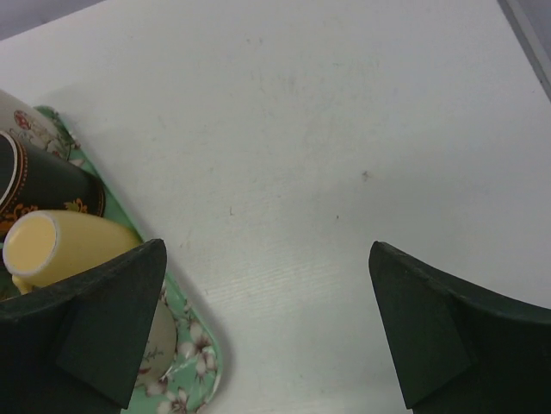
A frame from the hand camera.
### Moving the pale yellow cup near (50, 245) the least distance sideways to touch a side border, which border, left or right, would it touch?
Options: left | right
left

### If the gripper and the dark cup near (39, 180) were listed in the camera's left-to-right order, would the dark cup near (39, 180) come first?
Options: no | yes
yes

